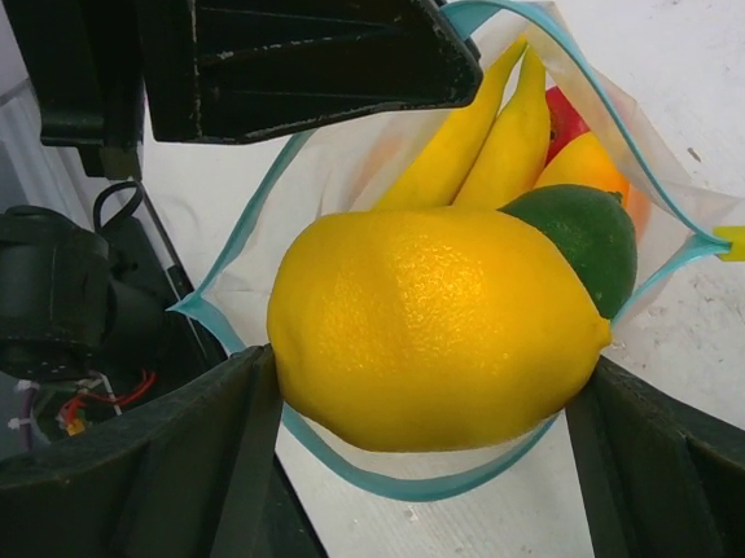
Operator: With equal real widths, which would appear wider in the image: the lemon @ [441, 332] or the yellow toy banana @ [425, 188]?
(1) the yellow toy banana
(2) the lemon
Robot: 2
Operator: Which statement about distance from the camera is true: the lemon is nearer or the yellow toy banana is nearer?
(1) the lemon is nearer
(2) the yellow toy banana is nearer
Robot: 1
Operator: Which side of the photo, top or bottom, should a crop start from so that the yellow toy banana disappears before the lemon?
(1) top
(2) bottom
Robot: 1
